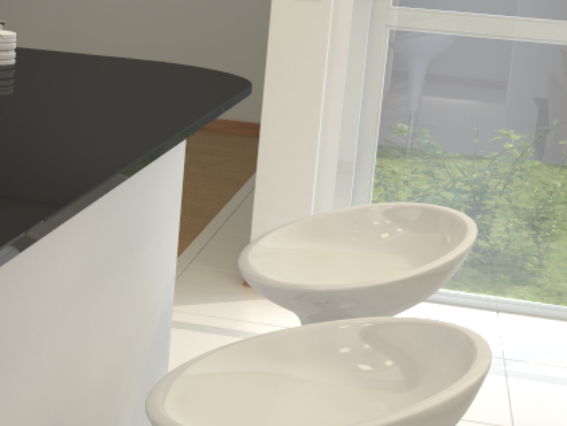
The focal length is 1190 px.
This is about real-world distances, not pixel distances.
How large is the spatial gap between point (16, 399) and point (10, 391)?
0.03m

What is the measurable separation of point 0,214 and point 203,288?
404 centimetres

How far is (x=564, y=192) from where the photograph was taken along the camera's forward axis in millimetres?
5209

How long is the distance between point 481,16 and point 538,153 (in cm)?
63

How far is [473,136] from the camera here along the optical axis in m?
5.21

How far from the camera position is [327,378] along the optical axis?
1745mm

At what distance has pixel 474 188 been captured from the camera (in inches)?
207

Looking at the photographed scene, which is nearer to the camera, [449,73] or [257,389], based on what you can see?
[257,389]

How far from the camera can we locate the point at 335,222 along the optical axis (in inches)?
98.6

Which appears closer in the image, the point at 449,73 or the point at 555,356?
the point at 555,356

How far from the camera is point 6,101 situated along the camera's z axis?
6.39 ft

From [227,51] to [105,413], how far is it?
7535 millimetres

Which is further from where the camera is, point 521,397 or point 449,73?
point 449,73

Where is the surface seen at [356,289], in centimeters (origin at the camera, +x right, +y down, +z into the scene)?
(13, 13, 210)

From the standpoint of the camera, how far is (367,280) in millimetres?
2296

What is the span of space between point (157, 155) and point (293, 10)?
137 inches

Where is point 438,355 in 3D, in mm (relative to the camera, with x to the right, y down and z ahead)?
(211, 194, 1678)

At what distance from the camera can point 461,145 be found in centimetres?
523

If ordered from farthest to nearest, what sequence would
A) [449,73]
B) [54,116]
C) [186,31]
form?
[186,31], [449,73], [54,116]

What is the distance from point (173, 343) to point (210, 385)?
285 cm

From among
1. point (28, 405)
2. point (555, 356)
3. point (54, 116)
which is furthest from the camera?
point (555, 356)

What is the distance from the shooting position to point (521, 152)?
520 centimetres

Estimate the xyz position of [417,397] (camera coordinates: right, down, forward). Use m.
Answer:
(0.18, 0.25, 1.64)
